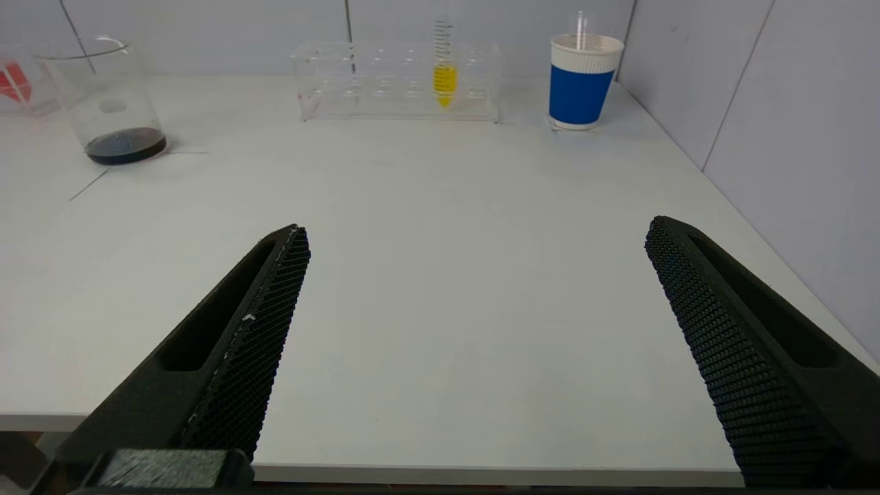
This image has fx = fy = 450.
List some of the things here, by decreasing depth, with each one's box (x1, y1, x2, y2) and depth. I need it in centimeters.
- clear plastic tube: [432, 2, 458, 109], 51.5 cm
- clear plastic tube: [569, 10, 602, 51], 50.9 cm
- blue white paper cup: [549, 34, 624, 130], 47.8 cm
- clear beaker: [34, 36, 167, 165], 39.8 cm

